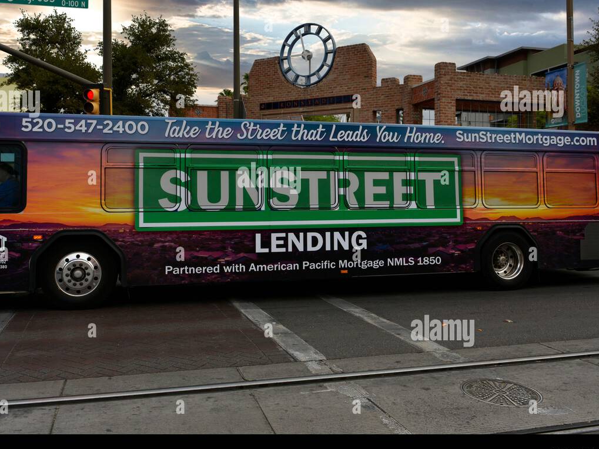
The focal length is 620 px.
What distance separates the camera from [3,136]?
829 centimetres

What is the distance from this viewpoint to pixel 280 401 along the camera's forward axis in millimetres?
5052

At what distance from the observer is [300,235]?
9.55 metres

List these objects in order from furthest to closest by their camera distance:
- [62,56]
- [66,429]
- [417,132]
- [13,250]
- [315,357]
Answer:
[62,56], [417,132], [13,250], [315,357], [66,429]

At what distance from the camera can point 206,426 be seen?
4499 millimetres

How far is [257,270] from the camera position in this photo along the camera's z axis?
9.35m

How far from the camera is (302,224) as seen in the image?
377 inches

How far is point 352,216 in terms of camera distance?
9.86 metres

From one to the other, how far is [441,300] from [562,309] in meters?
1.71

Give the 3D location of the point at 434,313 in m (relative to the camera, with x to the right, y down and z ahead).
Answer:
(1.88, 1.24, 8.79)

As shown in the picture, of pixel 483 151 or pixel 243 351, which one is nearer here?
pixel 243 351

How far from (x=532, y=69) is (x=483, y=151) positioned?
57201 millimetres

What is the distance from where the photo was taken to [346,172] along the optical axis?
32.4 ft

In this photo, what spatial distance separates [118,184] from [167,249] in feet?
3.85

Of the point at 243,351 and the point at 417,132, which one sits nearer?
the point at 243,351

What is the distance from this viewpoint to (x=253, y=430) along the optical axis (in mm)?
4466

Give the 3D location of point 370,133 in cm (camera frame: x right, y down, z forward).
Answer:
(115, -147, 1001)

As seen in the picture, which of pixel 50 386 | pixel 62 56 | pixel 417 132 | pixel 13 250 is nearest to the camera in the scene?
pixel 50 386

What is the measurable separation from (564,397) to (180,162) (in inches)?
234

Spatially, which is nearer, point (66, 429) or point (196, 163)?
point (66, 429)

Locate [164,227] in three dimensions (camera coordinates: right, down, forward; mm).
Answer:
(-1955, 39, 8904)

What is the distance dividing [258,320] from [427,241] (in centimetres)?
342

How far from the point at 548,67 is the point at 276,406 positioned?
61912mm
